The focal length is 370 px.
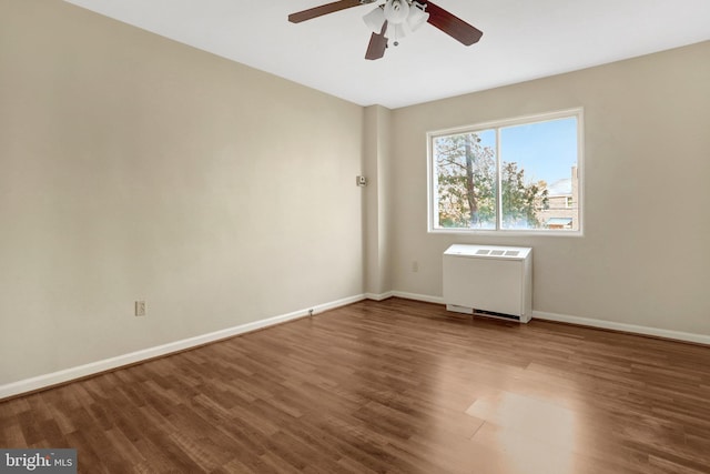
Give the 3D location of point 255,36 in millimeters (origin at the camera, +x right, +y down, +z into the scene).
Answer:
(-828, -1674, 3102)

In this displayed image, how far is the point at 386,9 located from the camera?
6.87 feet

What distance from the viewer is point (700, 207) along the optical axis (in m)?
3.29

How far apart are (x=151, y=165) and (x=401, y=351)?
2597 millimetres

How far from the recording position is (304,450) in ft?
6.06

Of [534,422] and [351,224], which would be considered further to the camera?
[351,224]

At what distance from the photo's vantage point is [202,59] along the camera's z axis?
11.1 ft

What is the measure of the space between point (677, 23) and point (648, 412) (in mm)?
2907

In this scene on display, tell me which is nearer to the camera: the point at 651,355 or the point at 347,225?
the point at 651,355

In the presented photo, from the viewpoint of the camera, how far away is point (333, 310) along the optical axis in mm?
4664

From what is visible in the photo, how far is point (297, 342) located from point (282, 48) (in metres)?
2.67

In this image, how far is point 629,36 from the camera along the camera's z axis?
3094mm

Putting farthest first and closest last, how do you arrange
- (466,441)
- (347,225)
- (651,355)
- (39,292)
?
(347,225)
(651,355)
(39,292)
(466,441)

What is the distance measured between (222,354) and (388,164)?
336 cm

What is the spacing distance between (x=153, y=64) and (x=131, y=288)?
1.82m

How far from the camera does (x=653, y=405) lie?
2225 mm

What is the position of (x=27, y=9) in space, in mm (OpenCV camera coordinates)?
(-2167, -1504, 2459)

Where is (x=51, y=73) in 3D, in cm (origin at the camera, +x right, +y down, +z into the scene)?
(-208, -112, 255)

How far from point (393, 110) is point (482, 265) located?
8.39 ft

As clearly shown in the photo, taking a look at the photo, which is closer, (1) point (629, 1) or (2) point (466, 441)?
(2) point (466, 441)

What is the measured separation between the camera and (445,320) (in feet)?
13.7

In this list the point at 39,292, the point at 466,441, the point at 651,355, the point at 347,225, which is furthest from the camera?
the point at 347,225

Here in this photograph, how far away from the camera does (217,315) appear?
3.54m
